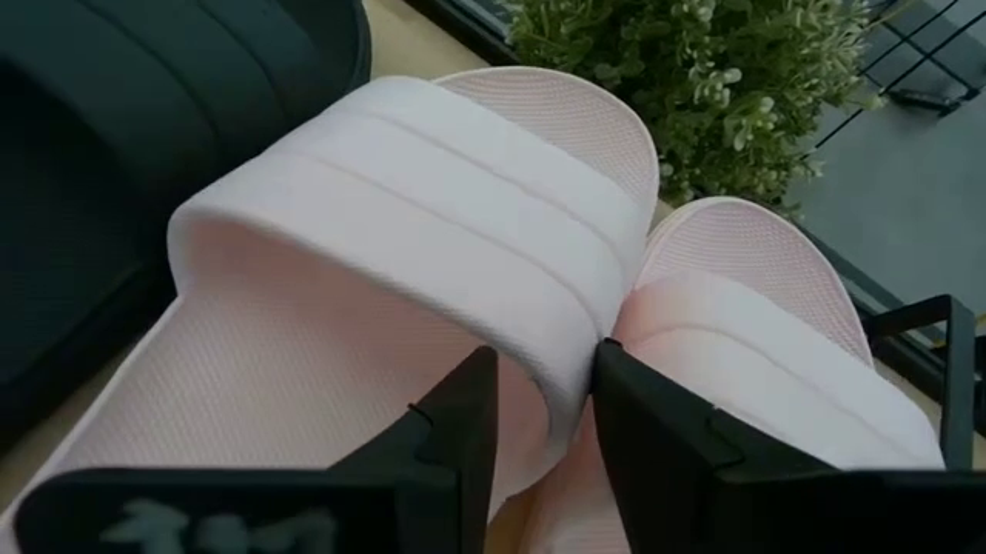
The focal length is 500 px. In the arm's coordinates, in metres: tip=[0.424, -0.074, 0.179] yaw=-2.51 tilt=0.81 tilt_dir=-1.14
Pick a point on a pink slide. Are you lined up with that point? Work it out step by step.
Pink slide: at (387, 231)
Where the gripper would land, going straight down: (543, 364)
Gap right in the picture ≈ -0.036 m
Gap up in the picture ≈ 0.022 m
Picture right, in the arm's axes = (cos(yaw), sin(yaw)) = (cos(-2.51), sin(-2.51)) = (-0.807, -0.590)
Picture up, in the arm's axes = (-sin(yaw), cos(yaw)) = (0.590, -0.807)
Move = gap right × picture right + gap up × picture up = -0.036 × (-0.807, -0.590) + 0.022 × (0.590, -0.807) = (0.042, 0.003) m
Goal = tip + move = (0.424, -0.074) + (0.042, 0.003) = (0.466, -0.071) m
Length of the move = √(0.042² + 0.003²) = 0.042 m
Lined up (within 0.02 m)? 0.042 ≥ 0.02, so no
